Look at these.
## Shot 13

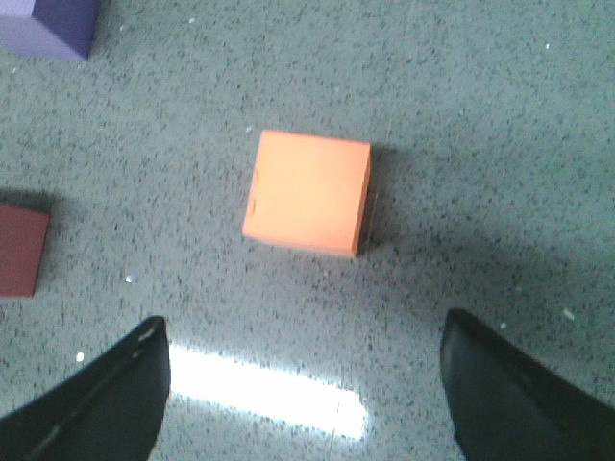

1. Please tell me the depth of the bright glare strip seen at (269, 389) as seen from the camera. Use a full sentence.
The scene depth at the bright glare strip seen at (269, 389) is 298 mm.
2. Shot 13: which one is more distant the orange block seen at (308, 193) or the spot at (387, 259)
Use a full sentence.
When the orange block seen at (308, 193) and the spot at (387, 259) are compared by camera distance, the farther is the spot at (387, 259).
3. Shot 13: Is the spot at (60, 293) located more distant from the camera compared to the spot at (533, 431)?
Yep
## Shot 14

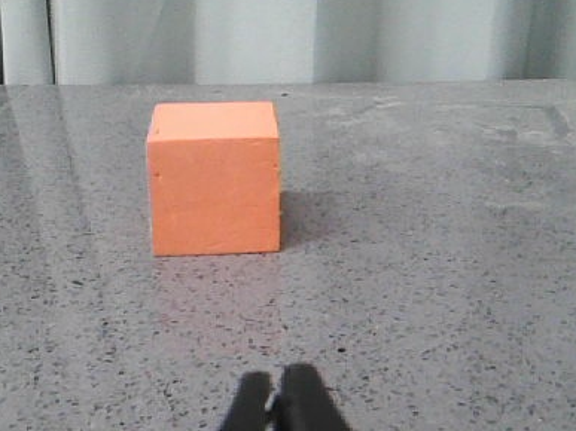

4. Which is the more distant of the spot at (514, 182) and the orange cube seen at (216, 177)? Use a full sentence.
Comparing the orange cube seen at (216, 177) and the spot at (514, 182), the more distant object is the spot at (514, 182).
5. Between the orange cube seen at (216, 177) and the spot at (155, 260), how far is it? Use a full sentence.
Measured in 3D, the distance from the spot at (155, 260) to the orange cube seen at (216, 177) is 51 mm.
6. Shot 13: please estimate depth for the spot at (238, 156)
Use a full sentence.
The spot at (238, 156) lies at roughly 326 mm from the camera.
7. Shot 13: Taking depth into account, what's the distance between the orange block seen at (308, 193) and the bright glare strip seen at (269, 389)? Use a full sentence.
The actual distance between the orange block seen at (308, 193) and the bright glare strip seen at (269, 389) is close to 131 mm.
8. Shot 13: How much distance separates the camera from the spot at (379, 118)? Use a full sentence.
The scene depth at the spot at (379, 118) is 318 mm.
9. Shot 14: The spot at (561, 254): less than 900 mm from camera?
Yep
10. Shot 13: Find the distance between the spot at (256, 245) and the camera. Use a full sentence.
The range from the camera to the spot at (256, 245) is 314 mm.
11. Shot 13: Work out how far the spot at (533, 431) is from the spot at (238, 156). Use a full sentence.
The 3D distance between the spot at (533, 431) and the spot at (238, 156) comes to 275 mm.
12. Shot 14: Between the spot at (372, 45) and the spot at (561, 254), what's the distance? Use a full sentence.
The real-world distance between the spot at (372, 45) and the spot at (561, 254) is approximately 369 mm.
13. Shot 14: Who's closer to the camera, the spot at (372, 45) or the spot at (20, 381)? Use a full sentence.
Between the spot at (372, 45) and the spot at (20, 381), the lens is nearest to the spot at (20, 381).
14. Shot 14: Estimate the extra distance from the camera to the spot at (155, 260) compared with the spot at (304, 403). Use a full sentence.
Along the depth axis, the spot at (155, 260) lies beyond the spot at (304, 403) by 251 mm.
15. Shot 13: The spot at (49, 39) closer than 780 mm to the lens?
Yep
